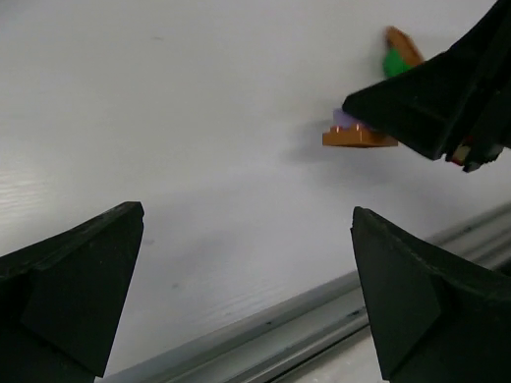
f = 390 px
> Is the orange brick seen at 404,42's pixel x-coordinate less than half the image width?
No
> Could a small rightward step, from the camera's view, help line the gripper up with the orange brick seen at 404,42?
Yes
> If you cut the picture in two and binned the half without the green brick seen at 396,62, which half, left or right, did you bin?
Left
